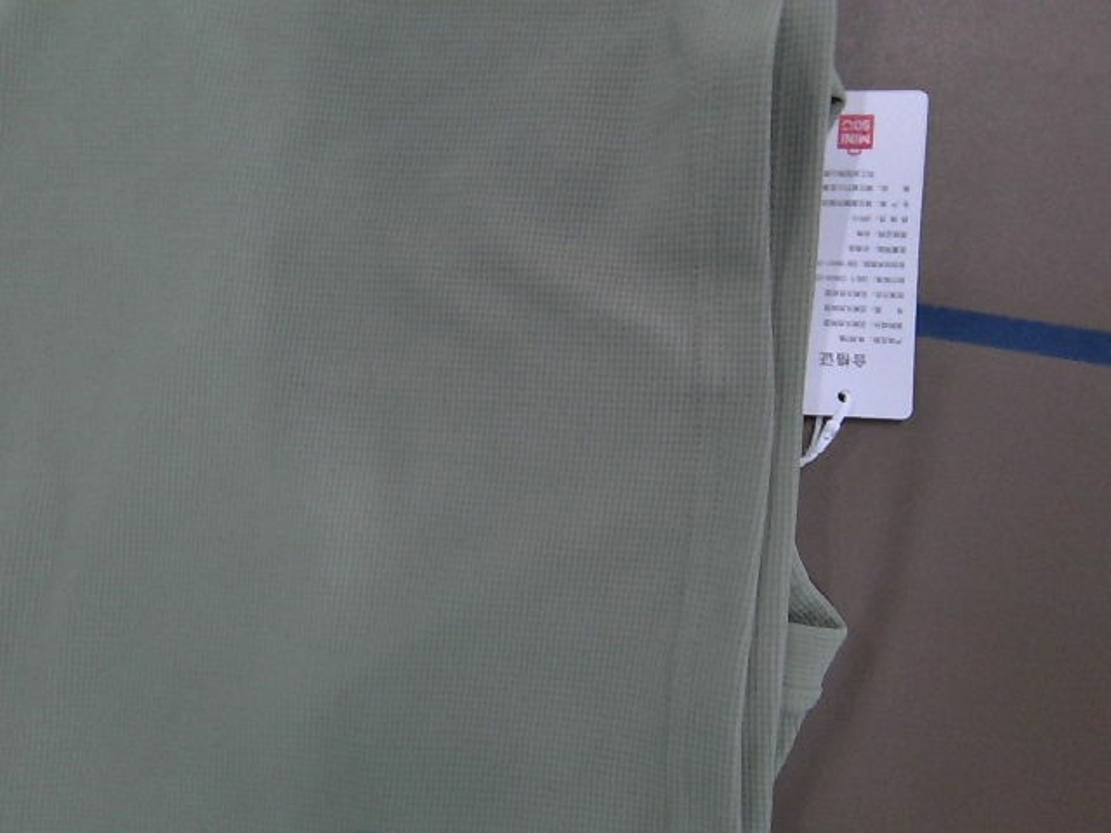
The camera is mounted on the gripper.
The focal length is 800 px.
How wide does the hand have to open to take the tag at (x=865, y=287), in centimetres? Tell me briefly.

For the tag at (x=865, y=287), the width is 2.9 centimetres.

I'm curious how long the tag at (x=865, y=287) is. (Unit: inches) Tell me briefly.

The true length of the tag at (x=865, y=287), not its pixel size, is 4.0 inches.

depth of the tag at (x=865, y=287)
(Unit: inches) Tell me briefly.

Relative to the camera, the tag at (x=865, y=287) sits at a depth of 9.7 inches.

